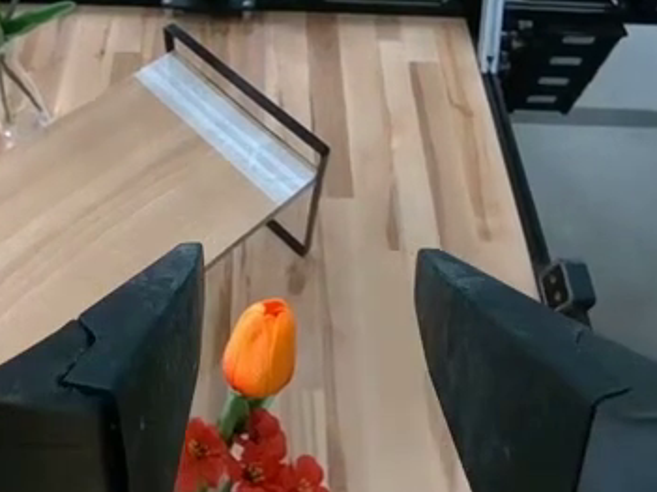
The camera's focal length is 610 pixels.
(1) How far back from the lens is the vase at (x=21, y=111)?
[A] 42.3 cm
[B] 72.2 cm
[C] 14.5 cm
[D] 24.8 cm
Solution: B
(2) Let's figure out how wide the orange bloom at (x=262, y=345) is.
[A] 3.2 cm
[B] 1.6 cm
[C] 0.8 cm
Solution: A
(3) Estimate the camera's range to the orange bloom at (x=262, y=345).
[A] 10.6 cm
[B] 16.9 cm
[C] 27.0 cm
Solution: C
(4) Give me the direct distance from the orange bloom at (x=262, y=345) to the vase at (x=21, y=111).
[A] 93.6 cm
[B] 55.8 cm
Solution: B
